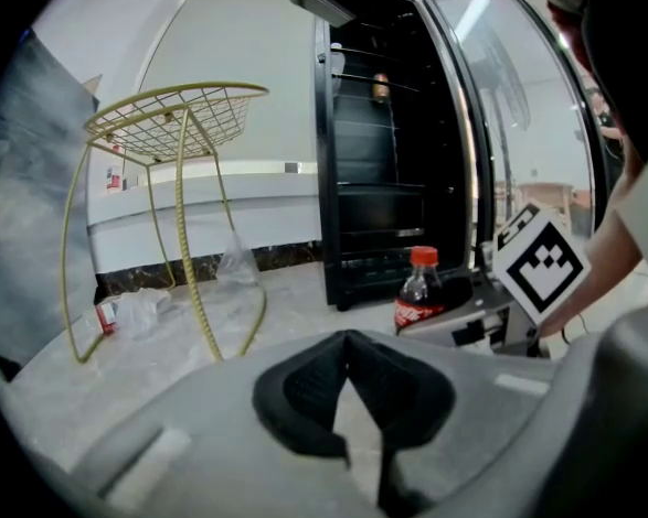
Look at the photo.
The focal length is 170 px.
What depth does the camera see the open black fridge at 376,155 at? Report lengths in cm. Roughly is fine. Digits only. 54
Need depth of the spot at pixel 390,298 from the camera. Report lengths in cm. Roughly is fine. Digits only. 36
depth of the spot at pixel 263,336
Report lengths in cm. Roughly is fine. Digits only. 29
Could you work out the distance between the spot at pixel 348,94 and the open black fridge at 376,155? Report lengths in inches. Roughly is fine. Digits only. 11
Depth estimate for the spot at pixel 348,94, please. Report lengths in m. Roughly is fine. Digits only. 0.46
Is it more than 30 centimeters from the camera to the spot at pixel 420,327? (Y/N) N
